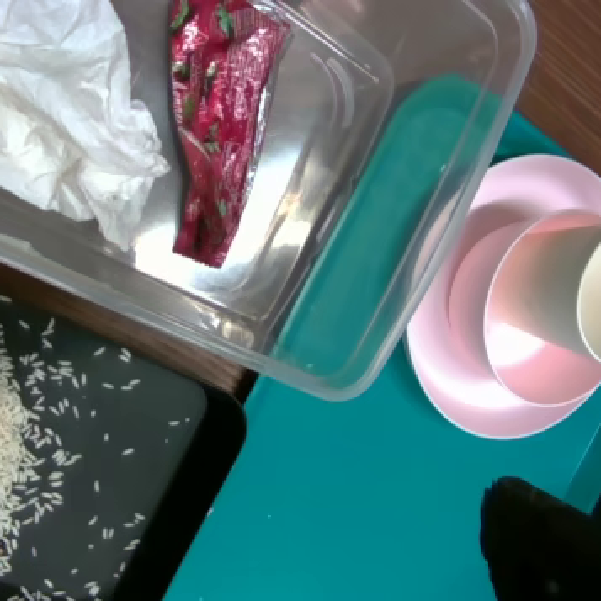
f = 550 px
Q: On which side, left or right, of the fingers is the teal tray located at column 344, row 522?
(a) left
(b) right
A: b
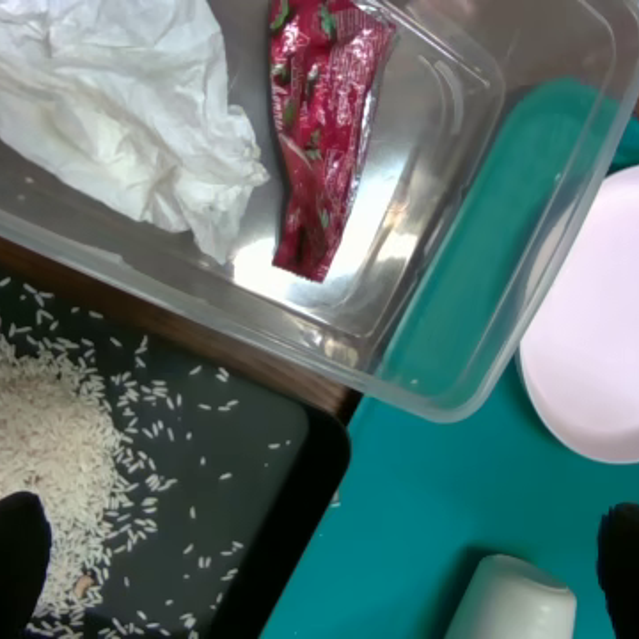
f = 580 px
Q: On which side, left or right, of the fingers is the white tissue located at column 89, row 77?
(a) right
(b) left
A: b
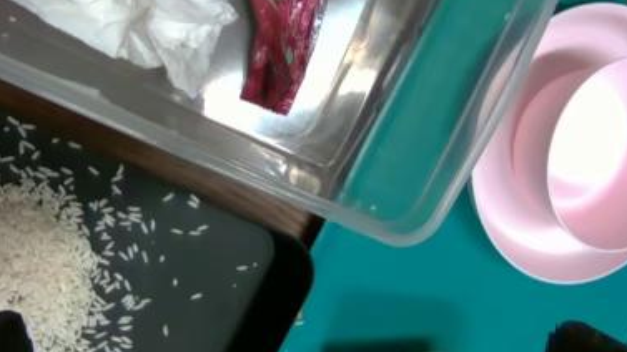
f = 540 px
Q: On which side, left or right, of the fingers is the black tray located at column 235, row 324?
(a) left
(b) right
A: a
